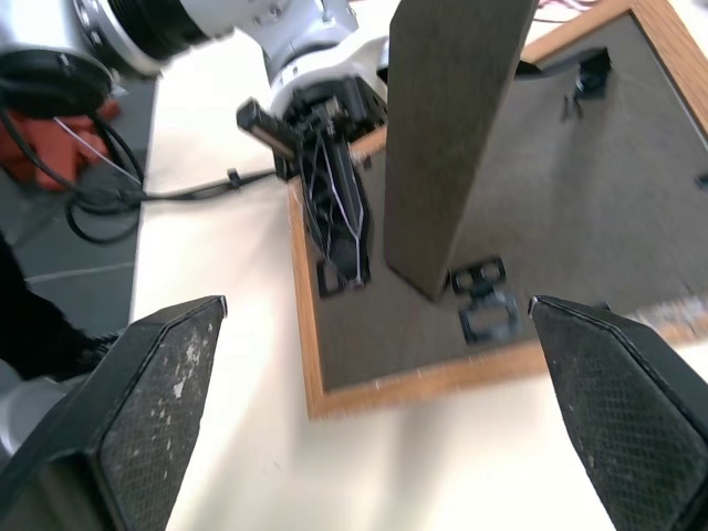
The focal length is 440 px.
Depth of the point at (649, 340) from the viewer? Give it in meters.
0.07
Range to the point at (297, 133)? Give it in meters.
0.21
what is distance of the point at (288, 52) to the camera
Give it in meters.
0.23
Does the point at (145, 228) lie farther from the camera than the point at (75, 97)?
yes
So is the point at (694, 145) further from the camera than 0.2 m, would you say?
no
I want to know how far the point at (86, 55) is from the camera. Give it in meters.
0.24
